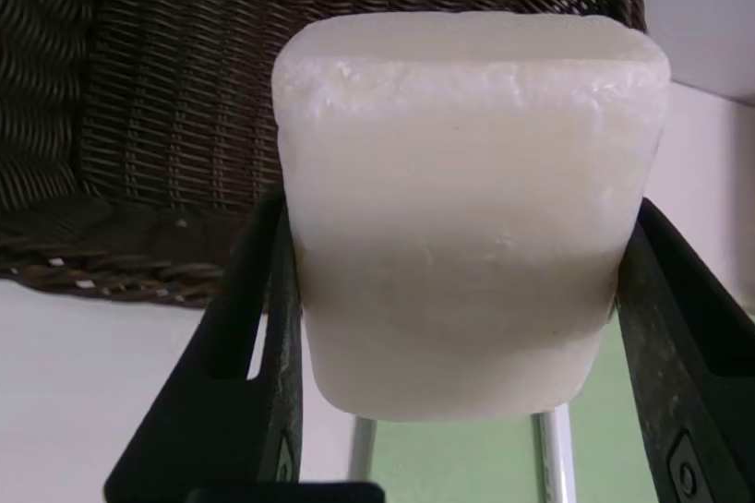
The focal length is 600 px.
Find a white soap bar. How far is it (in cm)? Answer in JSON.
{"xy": [470, 119], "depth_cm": 9.5}
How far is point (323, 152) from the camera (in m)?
0.098
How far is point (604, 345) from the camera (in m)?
0.393
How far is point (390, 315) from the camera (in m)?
0.116
